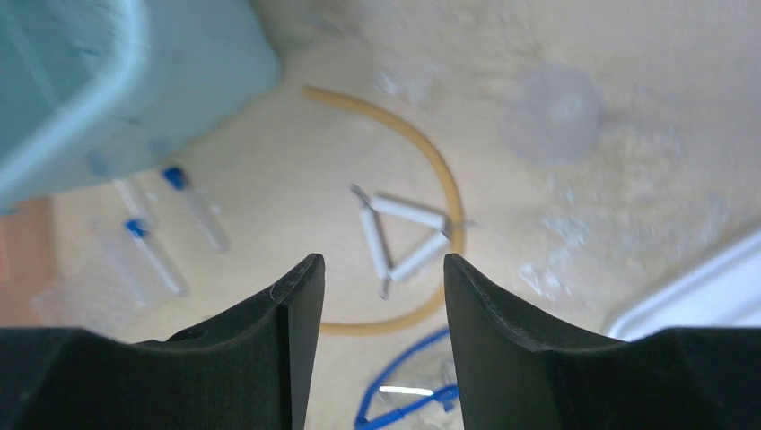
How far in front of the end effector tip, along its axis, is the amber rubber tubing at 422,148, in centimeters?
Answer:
About 13.1 centimetres
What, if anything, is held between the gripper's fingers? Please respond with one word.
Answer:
Nothing
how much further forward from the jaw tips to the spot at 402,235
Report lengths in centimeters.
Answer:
About 9.4 centimetres
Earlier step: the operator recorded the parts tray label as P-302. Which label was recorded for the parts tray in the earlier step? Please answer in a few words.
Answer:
Label P-302
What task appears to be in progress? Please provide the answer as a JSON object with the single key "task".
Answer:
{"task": "reaching toward laboratory-style items on a table, possibly to pick one up or sort them"}
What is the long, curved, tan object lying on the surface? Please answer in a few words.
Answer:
A length of flexible tubing
